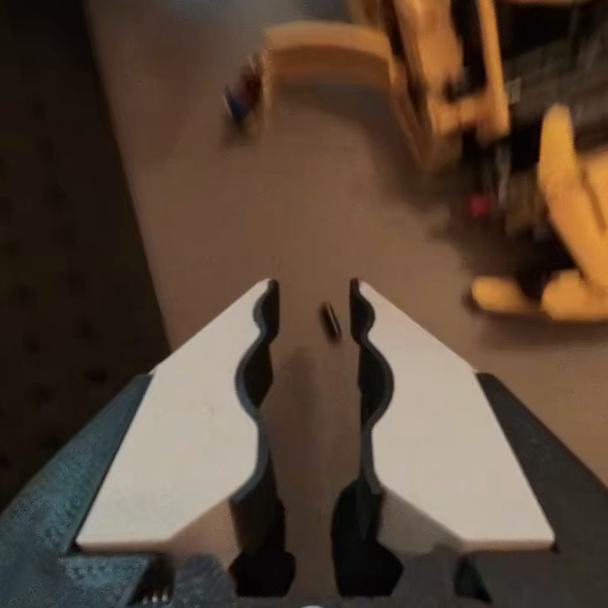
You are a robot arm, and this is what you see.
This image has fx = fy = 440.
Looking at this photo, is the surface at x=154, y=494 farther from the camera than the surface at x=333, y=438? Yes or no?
no
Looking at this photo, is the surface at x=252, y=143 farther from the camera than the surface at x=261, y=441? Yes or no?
yes
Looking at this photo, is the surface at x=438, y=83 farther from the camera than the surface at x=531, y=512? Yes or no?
yes
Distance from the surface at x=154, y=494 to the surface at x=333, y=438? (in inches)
5.1 inches
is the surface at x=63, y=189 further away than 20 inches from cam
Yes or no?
no
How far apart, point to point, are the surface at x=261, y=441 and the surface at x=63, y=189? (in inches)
6.8 inches
